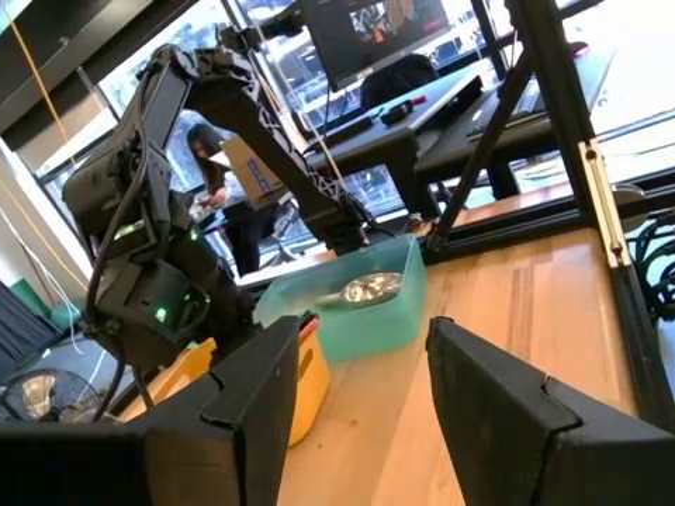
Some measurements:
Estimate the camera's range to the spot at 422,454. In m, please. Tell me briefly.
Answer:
Maybe 0.396 m.
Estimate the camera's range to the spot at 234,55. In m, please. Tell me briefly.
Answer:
Maybe 0.520 m.
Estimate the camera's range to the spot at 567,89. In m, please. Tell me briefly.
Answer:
Maybe 0.526 m.
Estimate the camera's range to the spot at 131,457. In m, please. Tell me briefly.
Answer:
Maybe 0.034 m.
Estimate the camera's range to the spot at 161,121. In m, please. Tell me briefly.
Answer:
Maybe 0.397 m.
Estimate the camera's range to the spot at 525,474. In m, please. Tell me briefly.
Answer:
Maybe 0.065 m.
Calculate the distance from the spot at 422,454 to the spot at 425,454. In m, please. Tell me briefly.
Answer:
~0.003 m
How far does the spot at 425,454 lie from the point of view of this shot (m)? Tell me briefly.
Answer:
Approximately 0.395 m.
